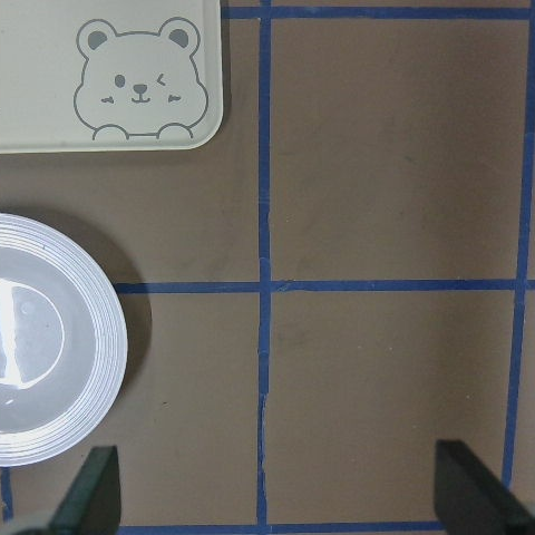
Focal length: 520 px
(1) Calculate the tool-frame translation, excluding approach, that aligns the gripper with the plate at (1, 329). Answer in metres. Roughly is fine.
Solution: left: 0.22; down: 0.03
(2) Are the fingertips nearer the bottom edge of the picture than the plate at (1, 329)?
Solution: yes
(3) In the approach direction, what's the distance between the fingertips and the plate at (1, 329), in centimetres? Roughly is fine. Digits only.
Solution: 31
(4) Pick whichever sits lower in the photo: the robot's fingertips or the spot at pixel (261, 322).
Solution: the robot's fingertips
